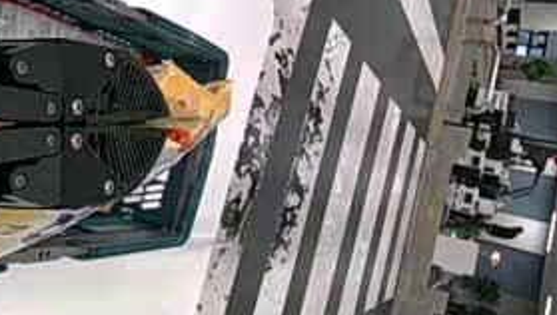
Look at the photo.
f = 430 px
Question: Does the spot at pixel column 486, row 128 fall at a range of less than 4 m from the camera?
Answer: Nope.

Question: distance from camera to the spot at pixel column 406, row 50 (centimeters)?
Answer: It's roughly 440.7 cm from the lens.

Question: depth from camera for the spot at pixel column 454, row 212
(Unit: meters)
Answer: The depth is 9.396 m.

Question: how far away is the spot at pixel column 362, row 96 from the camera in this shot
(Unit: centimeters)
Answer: About 350.9 cm.

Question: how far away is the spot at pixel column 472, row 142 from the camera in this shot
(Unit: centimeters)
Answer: Approximately 860.4 cm.

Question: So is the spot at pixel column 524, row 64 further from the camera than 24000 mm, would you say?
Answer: Nope.

